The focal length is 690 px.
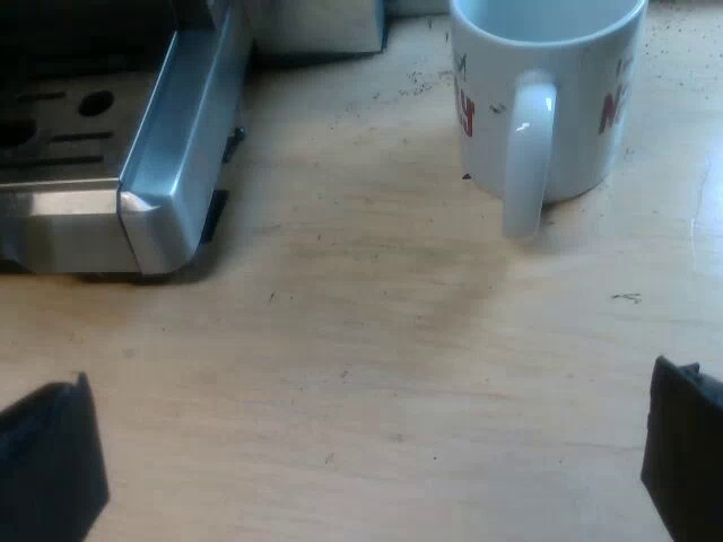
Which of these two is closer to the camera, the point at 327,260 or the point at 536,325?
the point at 536,325

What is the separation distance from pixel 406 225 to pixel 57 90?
0.641 ft

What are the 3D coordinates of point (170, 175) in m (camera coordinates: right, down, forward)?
(-0.093, -0.050, 0.319)

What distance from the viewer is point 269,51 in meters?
0.426

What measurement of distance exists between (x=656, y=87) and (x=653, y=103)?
1.2cm

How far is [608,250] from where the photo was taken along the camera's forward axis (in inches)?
12.64

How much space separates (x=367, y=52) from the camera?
16.68 inches

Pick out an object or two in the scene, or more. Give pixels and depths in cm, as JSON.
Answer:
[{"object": "white mug", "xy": [542, 102], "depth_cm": 26.7}]

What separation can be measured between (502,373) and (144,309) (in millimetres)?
179

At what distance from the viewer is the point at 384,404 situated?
29.6 centimetres

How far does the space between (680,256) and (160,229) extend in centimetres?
23.6

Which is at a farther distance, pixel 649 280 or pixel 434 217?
pixel 434 217

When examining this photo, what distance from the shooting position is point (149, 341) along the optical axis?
335mm

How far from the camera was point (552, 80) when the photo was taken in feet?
0.905

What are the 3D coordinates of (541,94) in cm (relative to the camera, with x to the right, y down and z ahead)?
(6.6, -7.3, 26.9)

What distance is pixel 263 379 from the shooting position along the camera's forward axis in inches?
12.31

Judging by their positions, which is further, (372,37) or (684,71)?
(372,37)

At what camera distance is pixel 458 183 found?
35.9 centimetres
